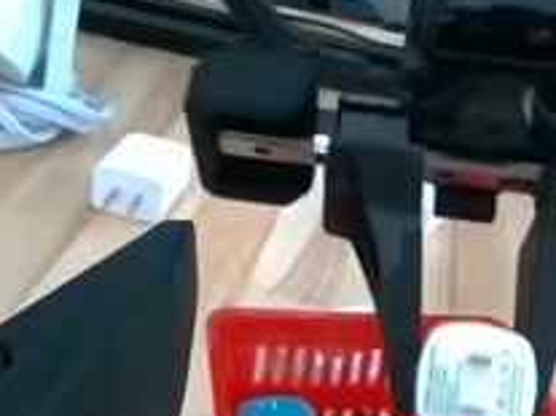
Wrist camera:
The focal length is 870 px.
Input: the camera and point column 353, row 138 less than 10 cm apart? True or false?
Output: false
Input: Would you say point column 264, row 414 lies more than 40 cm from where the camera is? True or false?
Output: false
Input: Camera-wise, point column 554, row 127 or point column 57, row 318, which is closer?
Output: point column 57, row 318
